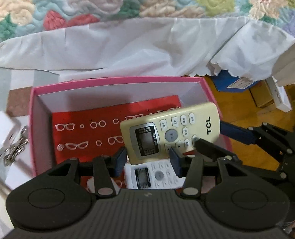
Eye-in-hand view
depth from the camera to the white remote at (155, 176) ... 223 millimetres.
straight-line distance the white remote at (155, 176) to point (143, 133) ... 107 millimetres.
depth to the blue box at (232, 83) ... 395 millimetres.
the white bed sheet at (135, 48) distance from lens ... 289 millimetres.
